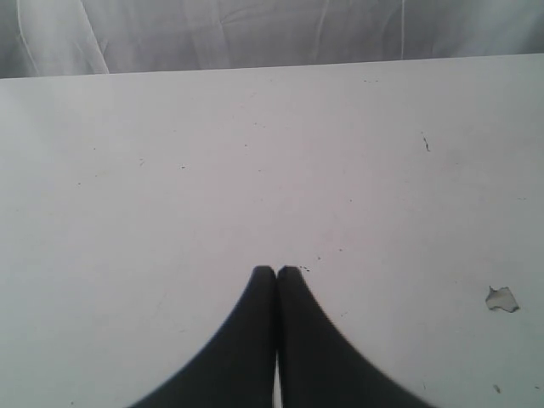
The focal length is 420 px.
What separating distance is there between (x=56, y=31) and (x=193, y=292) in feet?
2.078

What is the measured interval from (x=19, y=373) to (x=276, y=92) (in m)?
0.459

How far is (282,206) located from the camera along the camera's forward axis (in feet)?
1.312

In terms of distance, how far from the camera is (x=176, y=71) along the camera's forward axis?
2.327ft

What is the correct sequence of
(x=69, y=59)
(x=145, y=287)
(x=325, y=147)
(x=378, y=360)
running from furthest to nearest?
(x=69, y=59)
(x=325, y=147)
(x=145, y=287)
(x=378, y=360)

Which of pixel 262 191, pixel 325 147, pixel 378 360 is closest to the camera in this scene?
pixel 378 360

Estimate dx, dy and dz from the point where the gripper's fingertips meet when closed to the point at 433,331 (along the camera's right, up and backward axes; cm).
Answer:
(10.6, -6.6, -16.2)

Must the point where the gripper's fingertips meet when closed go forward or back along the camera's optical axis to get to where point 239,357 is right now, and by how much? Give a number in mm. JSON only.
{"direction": "back", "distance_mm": 47}

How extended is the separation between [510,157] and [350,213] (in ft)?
0.619

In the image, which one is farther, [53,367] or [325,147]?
[325,147]

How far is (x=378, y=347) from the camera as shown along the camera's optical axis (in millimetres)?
275

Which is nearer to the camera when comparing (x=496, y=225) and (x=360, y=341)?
(x=360, y=341)

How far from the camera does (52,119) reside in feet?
1.960

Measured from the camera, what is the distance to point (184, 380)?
0.066m

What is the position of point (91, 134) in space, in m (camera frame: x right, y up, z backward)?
(-0.233, 0.066, -0.549)

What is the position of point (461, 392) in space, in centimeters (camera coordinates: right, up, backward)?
(11.2, -12.1, -24.8)

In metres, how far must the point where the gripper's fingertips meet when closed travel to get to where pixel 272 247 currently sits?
0.237

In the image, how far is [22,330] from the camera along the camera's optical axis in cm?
30.7

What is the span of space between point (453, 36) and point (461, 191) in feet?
1.442

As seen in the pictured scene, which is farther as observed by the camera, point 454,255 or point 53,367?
point 454,255

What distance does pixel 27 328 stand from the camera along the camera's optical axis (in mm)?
308

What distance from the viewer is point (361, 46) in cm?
74.4

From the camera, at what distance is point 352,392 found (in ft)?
0.205

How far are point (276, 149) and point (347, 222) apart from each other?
14.6cm

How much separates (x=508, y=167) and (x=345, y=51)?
1.348ft

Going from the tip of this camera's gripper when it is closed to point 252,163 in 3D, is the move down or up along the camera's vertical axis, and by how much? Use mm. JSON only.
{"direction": "up", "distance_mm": 56}

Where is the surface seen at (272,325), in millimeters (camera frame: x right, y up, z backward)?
(0, -29, -87)
